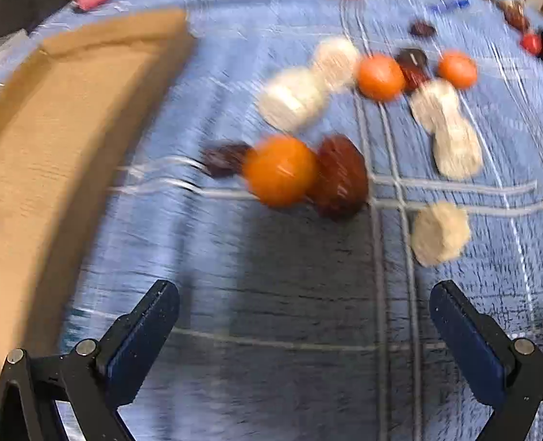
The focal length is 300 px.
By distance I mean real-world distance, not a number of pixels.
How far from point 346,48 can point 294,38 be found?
0.237 feet

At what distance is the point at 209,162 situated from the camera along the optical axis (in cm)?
14.9

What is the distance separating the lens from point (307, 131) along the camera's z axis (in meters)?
0.168

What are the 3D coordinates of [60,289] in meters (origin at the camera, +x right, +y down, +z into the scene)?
(-0.107, 0.037, 0.120)

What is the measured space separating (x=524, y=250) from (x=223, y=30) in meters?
0.288

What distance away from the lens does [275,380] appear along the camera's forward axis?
112 millimetres

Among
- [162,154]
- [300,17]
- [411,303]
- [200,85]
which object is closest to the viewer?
[411,303]

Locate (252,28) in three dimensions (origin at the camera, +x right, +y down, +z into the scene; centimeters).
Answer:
(-2.2, -16.8, 22.4)

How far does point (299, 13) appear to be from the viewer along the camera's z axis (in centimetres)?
23.5

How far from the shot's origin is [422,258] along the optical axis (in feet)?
0.406

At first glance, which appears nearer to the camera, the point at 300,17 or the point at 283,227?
the point at 283,227

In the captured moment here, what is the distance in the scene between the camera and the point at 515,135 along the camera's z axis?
0.159m

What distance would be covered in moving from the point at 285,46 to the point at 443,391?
250 mm

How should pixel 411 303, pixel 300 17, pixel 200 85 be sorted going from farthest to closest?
pixel 300 17
pixel 200 85
pixel 411 303

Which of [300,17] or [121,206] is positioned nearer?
[121,206]

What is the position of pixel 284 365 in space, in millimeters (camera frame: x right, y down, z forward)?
(4, 61, 115)

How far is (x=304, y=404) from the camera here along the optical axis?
0.106 m

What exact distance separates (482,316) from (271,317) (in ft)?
0.276

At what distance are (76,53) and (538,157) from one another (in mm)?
435

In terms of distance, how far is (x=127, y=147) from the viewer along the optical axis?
164mm

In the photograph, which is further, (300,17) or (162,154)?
(300,17)

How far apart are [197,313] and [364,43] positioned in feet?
0.771

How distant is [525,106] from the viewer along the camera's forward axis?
0.171 metres
